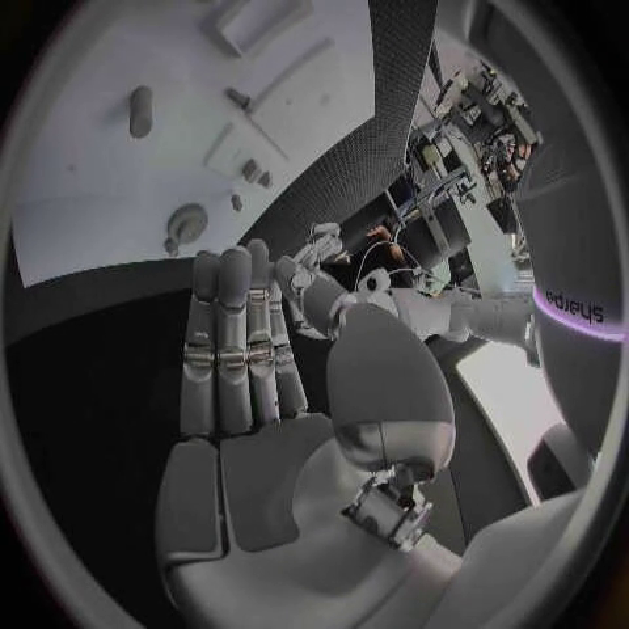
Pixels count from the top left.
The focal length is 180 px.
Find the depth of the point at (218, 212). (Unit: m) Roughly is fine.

0.25 meters, roughly.

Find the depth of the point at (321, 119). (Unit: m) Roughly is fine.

0.19 meters, roughly.

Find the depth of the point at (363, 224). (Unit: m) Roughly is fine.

1.36 meters, roughly.

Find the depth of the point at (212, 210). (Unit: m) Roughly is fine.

0.23 meters, roughly.

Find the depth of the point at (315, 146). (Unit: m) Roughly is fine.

0.24 meters, roughly.

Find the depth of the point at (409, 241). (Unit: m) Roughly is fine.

1.17 meters, roughly.

